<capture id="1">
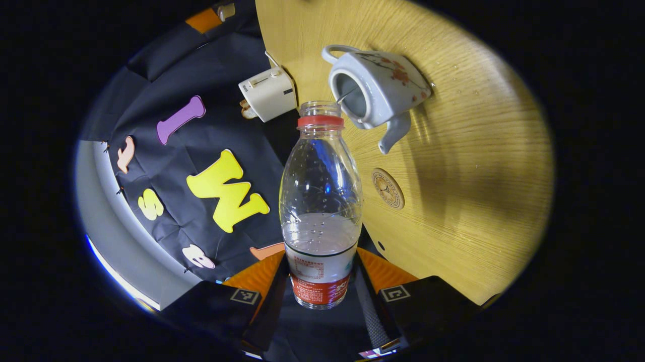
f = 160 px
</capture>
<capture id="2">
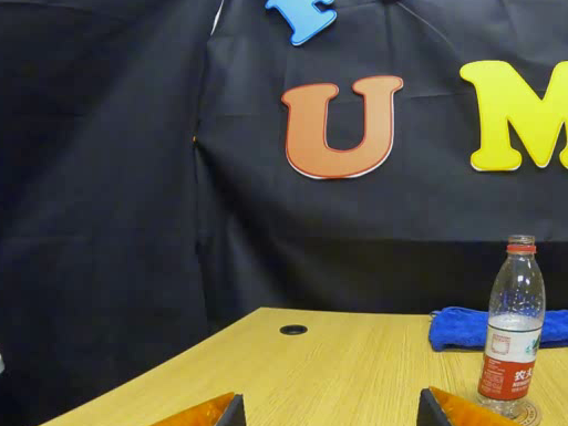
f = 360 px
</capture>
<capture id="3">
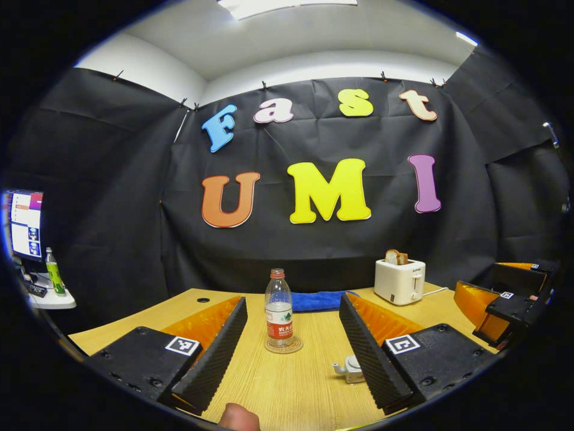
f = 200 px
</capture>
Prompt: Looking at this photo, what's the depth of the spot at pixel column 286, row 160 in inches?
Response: 32.6 in

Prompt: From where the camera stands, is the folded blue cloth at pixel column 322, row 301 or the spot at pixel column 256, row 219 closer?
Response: the folded blue cloth at pixel column 322, row 301

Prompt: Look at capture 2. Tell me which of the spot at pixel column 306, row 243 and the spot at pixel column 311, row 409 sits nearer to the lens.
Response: the spot at pixel column 311, row 409

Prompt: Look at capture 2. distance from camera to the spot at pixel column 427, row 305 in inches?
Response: 25.9 in

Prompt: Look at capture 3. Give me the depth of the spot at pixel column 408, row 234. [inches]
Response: 26.9 in

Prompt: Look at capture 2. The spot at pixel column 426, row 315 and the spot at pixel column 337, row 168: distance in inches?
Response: 15.9 in

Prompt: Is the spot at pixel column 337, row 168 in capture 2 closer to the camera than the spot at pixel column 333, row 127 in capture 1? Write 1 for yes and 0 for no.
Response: 0

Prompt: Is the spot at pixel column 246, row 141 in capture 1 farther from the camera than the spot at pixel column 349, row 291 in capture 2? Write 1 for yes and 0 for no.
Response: 0

